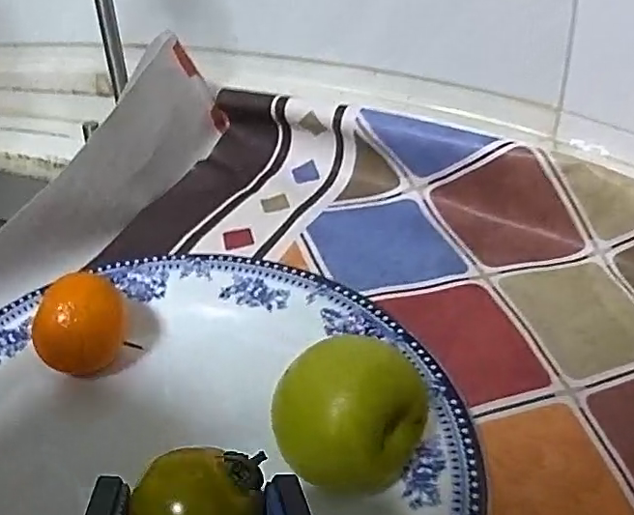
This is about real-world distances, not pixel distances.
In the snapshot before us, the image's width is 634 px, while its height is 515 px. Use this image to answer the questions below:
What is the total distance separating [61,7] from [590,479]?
446 millimetres

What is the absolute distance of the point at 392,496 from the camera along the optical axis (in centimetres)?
18.1

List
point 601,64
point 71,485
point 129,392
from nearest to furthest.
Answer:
1. point 71,485
2. point 129,392
3. point 601,64

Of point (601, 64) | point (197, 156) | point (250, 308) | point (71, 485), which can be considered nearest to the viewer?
point (71, 485)

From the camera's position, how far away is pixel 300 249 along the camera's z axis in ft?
0.97

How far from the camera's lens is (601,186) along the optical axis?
292 millimetres

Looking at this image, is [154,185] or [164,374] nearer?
[164,374]

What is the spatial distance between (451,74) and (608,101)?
3.56 inches

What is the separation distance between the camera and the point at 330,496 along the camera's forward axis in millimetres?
184

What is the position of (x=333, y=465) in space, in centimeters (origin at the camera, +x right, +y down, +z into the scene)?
(0.6, 6.0, 16.8)

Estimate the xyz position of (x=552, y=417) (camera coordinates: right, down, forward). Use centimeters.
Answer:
(9.5, 5.9, 21.7)

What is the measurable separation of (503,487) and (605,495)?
0.04 metres

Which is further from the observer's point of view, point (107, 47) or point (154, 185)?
point (154, 185)

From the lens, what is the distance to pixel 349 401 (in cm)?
16.7

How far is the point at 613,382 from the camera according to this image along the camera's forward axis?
9.18 inches

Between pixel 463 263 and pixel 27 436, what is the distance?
21.5 centimetres

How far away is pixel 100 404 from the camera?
212 millimetres

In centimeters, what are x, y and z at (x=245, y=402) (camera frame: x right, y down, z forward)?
(-2.6, 5.4, 21.6)

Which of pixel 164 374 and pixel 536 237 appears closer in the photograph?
pixel 164 374

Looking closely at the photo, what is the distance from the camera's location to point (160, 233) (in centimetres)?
30.5

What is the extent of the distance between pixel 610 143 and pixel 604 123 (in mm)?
12

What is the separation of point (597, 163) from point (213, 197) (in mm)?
215

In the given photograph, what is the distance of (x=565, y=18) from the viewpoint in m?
0.28
